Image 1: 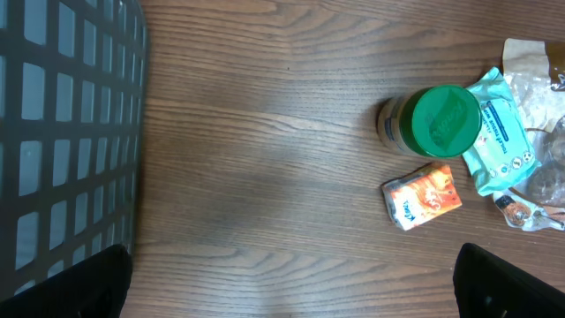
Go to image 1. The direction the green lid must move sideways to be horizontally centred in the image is left.
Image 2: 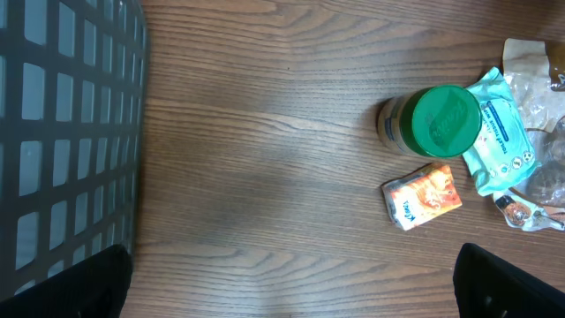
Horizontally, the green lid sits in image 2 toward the right.
